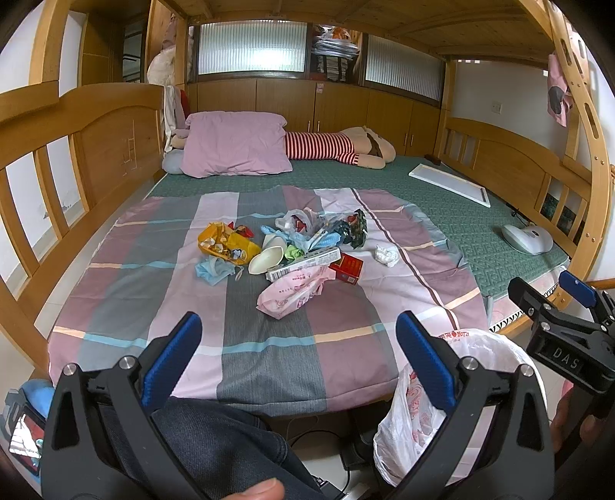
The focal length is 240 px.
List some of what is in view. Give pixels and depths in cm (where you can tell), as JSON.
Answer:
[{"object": "checked sheet", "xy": [337, 346], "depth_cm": 34.0}, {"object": "green mat", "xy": [442, 215], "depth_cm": 76.4}, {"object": "tipped paper cup", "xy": [265, 259], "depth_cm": 44.0}, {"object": "long white carton", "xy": [303, 263], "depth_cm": 41.4}, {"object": "white gadget", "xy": [526, 238]}]

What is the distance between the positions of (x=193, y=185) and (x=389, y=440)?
0.971 m

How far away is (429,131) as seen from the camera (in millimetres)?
1530

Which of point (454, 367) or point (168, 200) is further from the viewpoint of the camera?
point (168, 200)

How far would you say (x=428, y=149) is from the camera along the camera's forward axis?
5.310 feet

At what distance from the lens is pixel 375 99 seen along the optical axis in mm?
1359

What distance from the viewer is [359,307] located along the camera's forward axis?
40.5cm

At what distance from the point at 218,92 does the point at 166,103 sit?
1.399ft

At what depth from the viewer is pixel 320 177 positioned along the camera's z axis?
982 millimetres

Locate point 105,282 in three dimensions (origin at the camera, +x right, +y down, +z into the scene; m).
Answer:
(-0.430, 0.077, 0.392)

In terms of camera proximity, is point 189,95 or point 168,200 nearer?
point 168,200

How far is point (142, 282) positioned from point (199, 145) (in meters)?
0.713

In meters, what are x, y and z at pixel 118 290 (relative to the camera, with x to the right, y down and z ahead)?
(-0.371, 0.090, 0.381)

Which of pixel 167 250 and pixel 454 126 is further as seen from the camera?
pixel 454 126

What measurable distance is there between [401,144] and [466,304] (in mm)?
1550

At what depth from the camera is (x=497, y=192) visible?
1.074 meters

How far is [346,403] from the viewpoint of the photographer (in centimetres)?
28.7

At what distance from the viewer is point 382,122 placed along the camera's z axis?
1.462m
